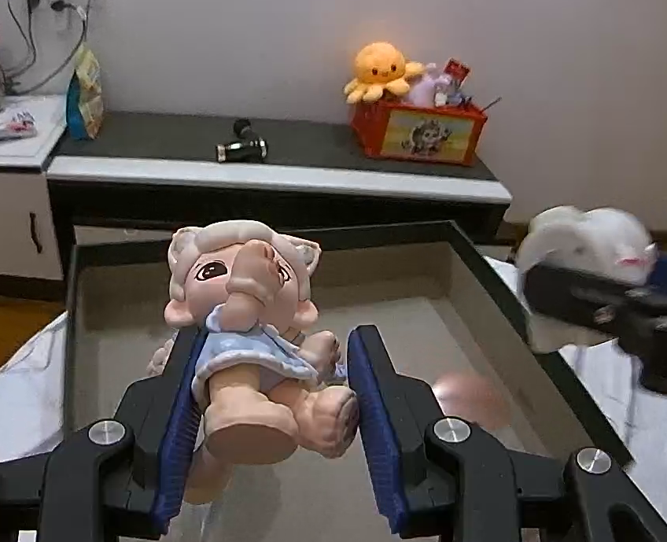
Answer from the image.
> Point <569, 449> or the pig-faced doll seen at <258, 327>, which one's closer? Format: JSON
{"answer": "pig-faced doll seen at <258, 327>"}
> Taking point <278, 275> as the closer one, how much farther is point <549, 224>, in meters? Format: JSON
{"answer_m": 0.046}
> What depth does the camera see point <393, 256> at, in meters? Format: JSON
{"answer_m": 0.363}
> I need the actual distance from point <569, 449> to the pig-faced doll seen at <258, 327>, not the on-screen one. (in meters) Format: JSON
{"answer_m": 0.245}
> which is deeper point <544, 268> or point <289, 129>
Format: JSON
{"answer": "point <289, 129>"}
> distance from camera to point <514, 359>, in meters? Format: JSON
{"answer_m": 0.312}
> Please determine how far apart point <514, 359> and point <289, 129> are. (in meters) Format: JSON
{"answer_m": 1.112}
